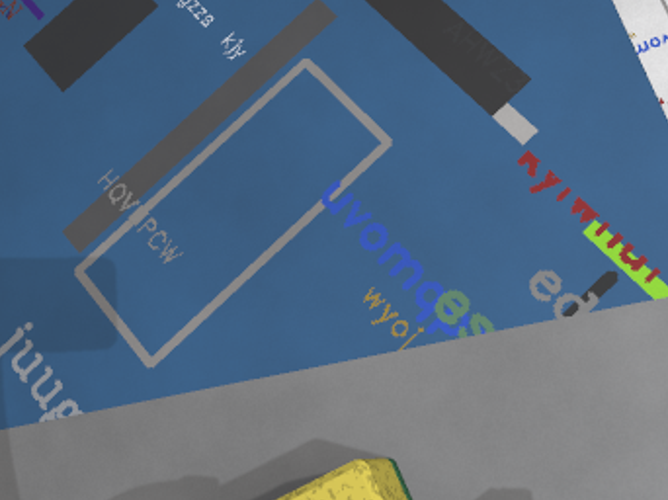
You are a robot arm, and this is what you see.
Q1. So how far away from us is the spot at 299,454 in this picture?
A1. Looks like 22.4 centimeters.

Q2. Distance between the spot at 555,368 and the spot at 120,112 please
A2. About 18.1 centimeters, straight-line.

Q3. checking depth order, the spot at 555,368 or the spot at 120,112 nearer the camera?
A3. That would be the spot at 555,368.

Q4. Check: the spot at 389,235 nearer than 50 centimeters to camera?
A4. yes

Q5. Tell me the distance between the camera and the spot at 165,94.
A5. Depth: 27.5 centimeters.

